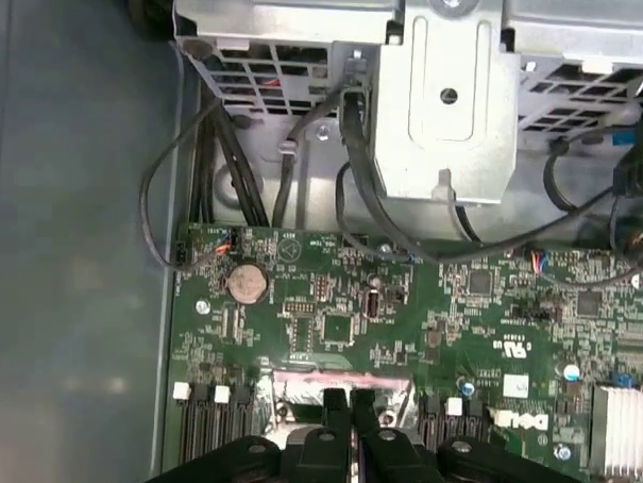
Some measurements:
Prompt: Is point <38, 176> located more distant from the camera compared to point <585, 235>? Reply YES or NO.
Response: NO

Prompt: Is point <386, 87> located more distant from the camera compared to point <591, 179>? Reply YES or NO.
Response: NO

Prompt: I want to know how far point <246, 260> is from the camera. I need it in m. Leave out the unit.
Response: 0.225

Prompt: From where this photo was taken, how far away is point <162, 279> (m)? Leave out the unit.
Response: 0.215

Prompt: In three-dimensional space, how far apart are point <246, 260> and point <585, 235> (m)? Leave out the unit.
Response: 0.189

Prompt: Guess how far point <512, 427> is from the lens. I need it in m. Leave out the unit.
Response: 0.221

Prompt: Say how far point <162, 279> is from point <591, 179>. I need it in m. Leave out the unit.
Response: 0.242

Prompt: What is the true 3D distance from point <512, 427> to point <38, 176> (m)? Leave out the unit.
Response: 0.238

